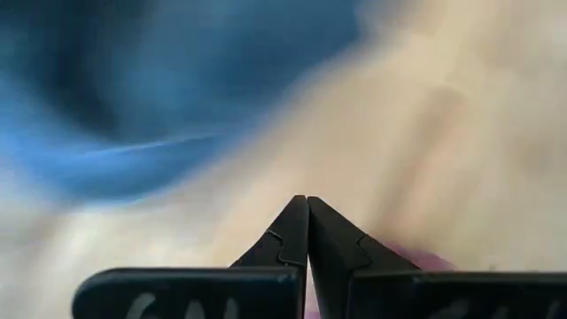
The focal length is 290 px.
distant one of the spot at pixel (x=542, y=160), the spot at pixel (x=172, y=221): the spot at pixel (x=542, y=160)
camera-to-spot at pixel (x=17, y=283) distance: 0.19 m
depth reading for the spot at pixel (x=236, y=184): 0.22 m
